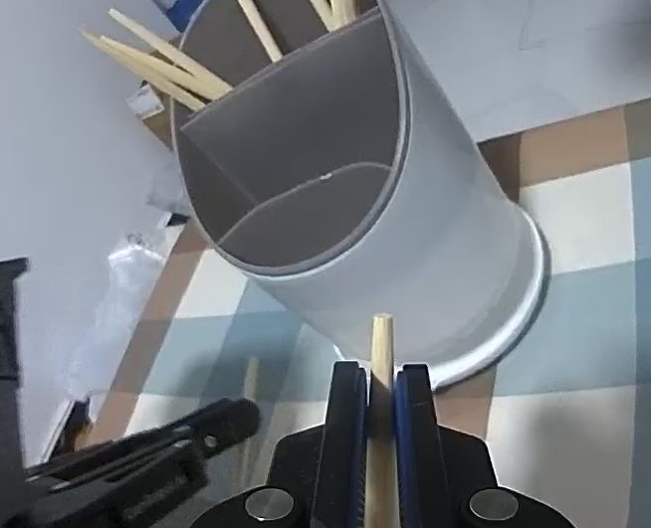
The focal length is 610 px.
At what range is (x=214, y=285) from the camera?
44.0 cm

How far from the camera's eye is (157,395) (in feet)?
1.317

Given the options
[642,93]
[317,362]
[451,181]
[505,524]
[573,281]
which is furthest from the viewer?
[642,93]

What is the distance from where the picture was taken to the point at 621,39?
0.975 m

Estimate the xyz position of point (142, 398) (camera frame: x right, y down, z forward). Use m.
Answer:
(-0.128, 0.094, 0.409)

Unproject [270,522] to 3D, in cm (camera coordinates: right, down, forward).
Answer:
(-0.8, 3.4, 7.6)

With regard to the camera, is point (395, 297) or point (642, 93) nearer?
point (395, 297)

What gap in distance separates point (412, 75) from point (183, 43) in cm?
11.7

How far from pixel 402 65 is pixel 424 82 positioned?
1.9 cm

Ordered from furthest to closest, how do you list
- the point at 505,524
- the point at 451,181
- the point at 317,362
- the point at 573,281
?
the point at 317,362 > the point at 573,281 > the point at 451,181 > the point at 505,524

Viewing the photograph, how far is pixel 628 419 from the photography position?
0.696 feet

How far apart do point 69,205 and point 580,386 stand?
1.141 meters

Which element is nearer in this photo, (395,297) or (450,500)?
(450,500)

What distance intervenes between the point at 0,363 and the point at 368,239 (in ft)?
0.423

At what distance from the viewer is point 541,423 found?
23.5 cm

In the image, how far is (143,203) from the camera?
51.75 inches

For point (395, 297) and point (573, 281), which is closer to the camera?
point (395, 297)

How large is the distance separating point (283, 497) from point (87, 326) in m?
1.211

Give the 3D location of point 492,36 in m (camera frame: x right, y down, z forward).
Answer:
(0.353, -0.488, 1.216)

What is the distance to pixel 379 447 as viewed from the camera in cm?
12.1

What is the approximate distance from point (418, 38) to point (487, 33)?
0.203m

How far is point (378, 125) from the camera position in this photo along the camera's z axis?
24.4cm

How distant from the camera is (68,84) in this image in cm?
117.5
